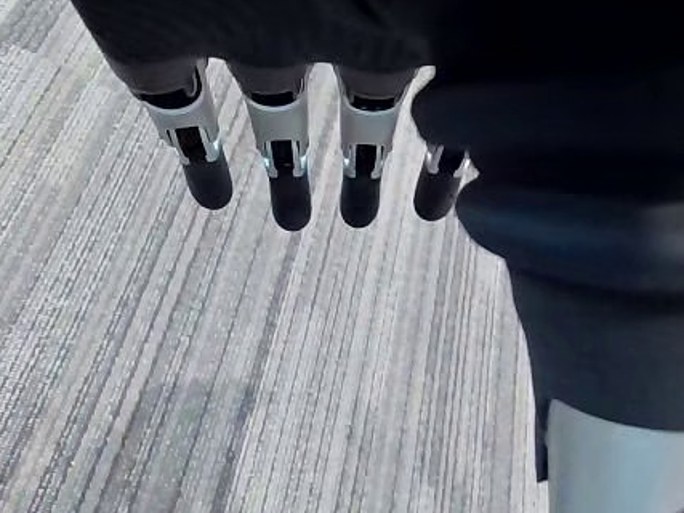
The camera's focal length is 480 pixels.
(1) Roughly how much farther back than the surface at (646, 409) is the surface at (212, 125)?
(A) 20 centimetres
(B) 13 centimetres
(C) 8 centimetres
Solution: (C) 8 centimetres
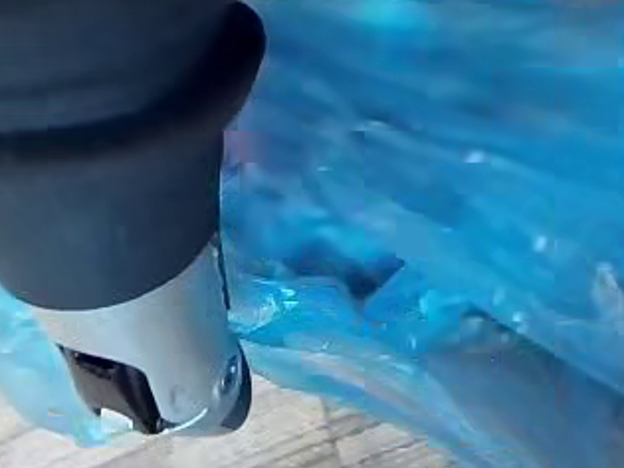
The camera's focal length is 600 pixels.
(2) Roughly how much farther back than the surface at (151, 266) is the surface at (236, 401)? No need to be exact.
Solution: 4 centimetres
